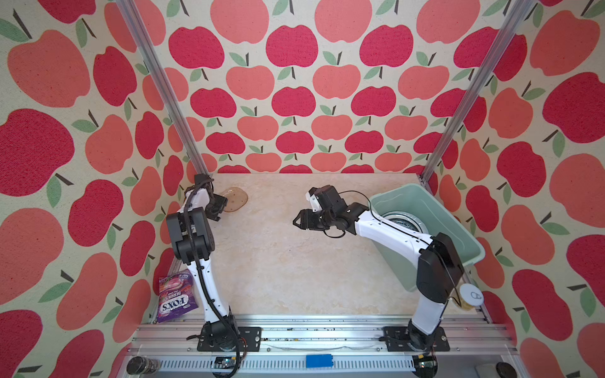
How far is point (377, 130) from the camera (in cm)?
107.8
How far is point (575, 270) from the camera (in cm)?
57.5
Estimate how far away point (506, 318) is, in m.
0.769
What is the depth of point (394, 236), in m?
0.536
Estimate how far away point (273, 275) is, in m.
0.896
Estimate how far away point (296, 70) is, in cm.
88.2
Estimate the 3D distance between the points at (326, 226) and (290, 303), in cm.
32.3
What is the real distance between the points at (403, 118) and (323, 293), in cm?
81.7
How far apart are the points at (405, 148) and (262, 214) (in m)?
0.769
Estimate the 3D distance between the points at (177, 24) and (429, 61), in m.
0.889
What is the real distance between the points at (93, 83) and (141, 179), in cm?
29.7
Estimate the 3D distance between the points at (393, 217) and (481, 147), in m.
0.415
